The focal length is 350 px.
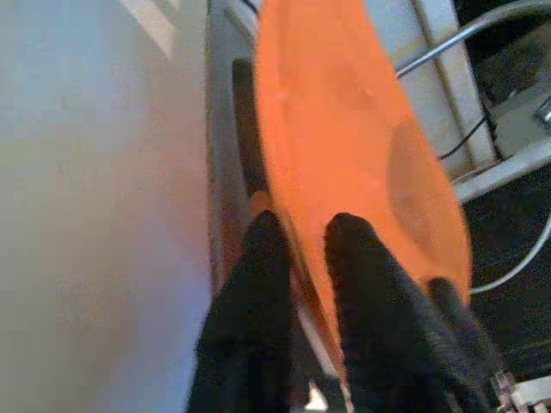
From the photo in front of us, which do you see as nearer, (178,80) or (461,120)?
(178,80)

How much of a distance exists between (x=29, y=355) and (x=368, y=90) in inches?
8.36

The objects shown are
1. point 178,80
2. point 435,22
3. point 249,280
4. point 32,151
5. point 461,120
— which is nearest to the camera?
point 249,280

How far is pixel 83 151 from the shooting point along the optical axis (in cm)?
13.6

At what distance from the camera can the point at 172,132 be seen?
0.635ft

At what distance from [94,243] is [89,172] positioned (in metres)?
0.030

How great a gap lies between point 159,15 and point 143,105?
110 millimetres

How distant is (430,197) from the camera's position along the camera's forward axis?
245mm

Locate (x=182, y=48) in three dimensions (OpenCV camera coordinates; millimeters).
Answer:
(-68, -120, 257)

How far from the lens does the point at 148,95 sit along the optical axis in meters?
0.192

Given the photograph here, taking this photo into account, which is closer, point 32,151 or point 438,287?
point 32,151

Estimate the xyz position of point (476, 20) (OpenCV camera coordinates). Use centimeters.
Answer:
(27.6, -26.0, 46.7)

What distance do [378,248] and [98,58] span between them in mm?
166

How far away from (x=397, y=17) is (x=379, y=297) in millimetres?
540

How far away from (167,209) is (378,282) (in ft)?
0.376

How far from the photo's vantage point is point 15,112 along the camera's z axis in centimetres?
12.0

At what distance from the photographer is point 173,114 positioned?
0.203 m

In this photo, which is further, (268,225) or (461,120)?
(461,120)

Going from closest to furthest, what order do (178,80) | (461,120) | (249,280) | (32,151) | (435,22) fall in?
(249,280) < (32,151) < (178,80) < (435,22) < (461,120)

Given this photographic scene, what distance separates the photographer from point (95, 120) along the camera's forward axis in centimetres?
15.0

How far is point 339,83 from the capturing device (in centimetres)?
19.7

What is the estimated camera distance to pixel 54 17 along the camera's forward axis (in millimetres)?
158

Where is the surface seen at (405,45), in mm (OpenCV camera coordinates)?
(201, -253, 526)
